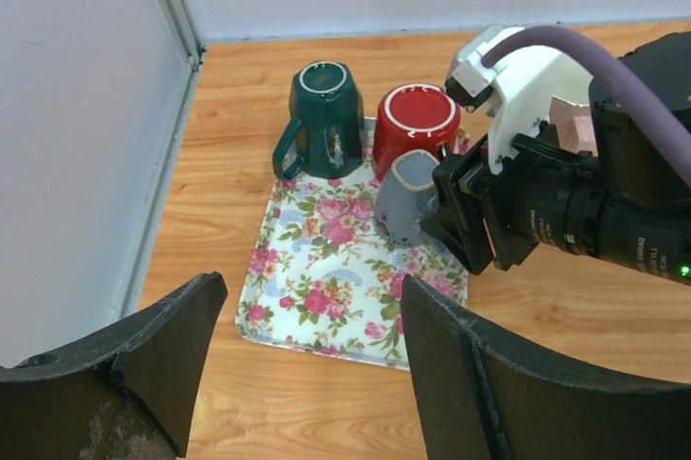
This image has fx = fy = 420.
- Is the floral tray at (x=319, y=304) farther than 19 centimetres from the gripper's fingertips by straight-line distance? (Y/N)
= Y.
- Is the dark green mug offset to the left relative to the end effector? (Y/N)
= N.
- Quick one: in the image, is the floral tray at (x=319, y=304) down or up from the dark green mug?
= down
